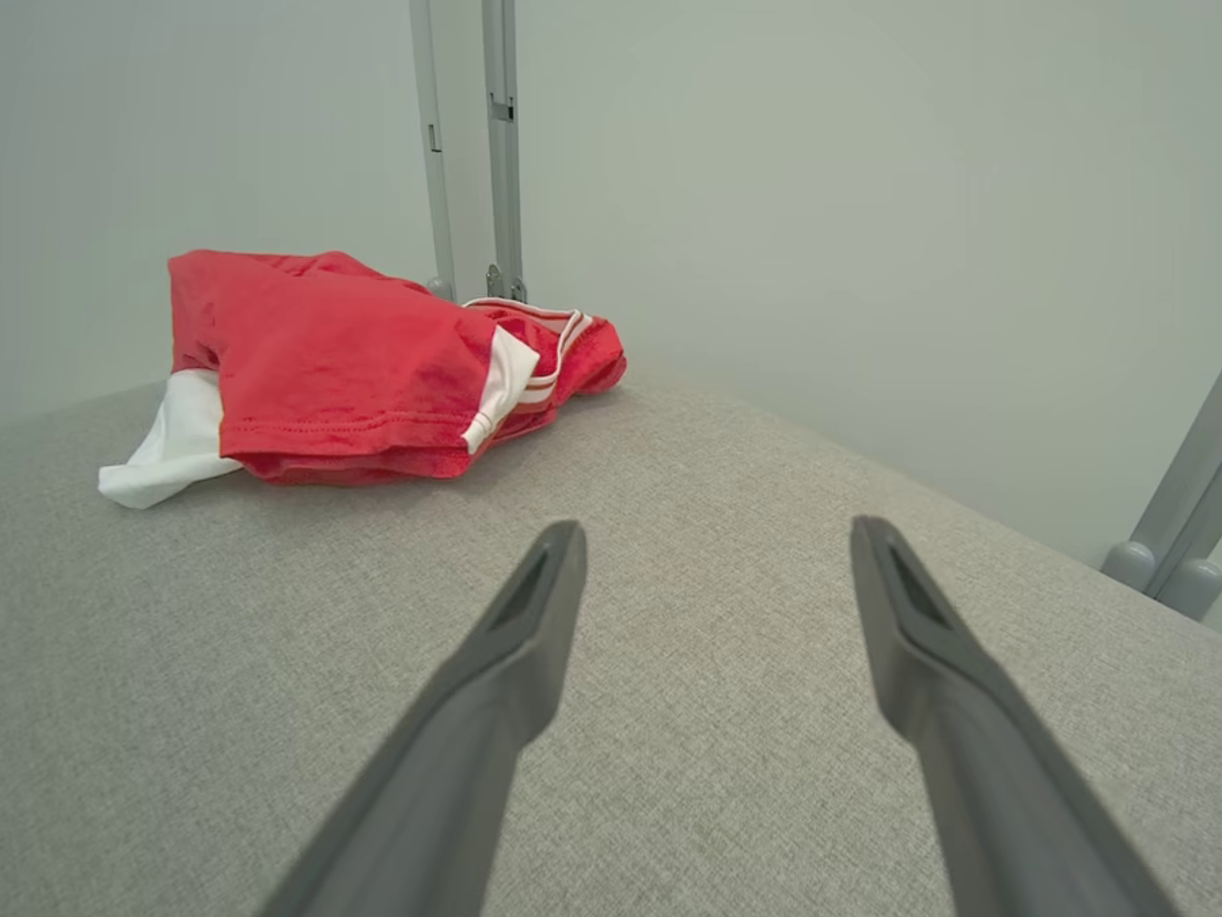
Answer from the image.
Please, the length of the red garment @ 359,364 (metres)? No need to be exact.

0.27

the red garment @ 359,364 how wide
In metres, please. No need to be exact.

0.11

